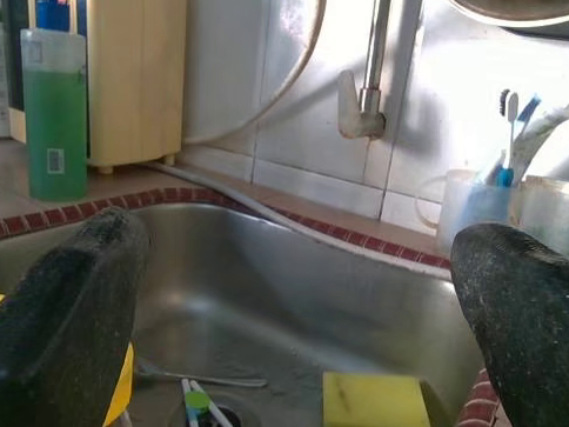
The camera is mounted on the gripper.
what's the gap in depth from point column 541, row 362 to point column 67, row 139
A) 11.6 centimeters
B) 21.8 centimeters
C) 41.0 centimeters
C

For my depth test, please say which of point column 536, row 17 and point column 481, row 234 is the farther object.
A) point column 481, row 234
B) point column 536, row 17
B

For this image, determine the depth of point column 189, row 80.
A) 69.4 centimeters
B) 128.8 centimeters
A

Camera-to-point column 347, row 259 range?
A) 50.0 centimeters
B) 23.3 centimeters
A

